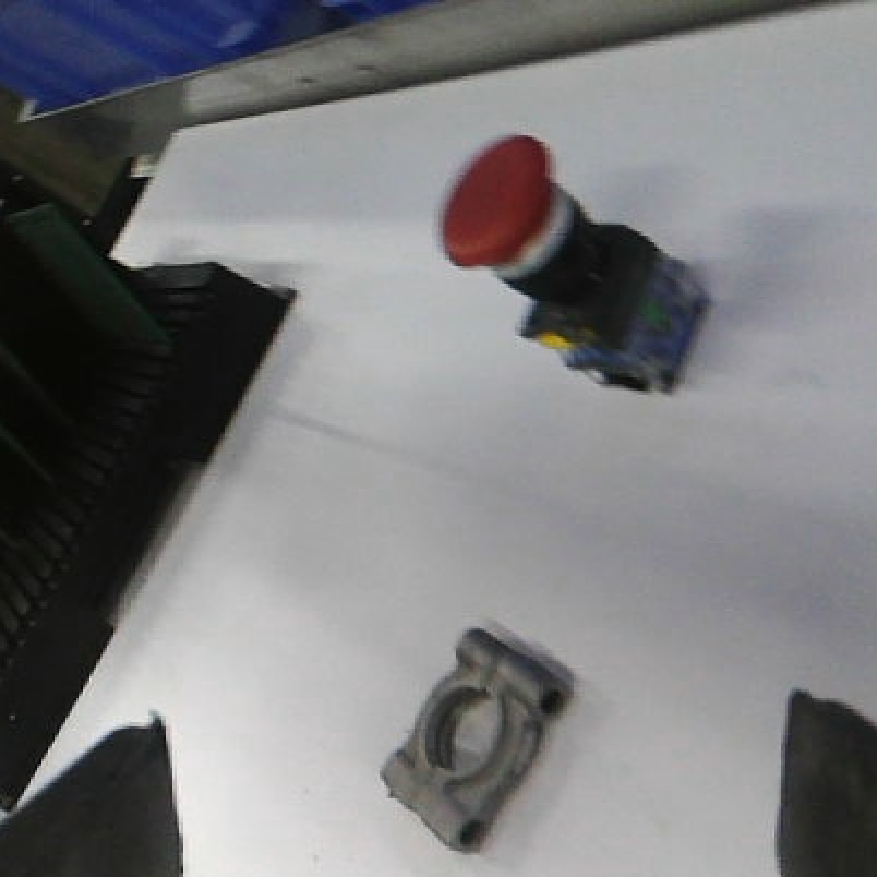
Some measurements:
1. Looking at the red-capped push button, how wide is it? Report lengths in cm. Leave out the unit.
3.6
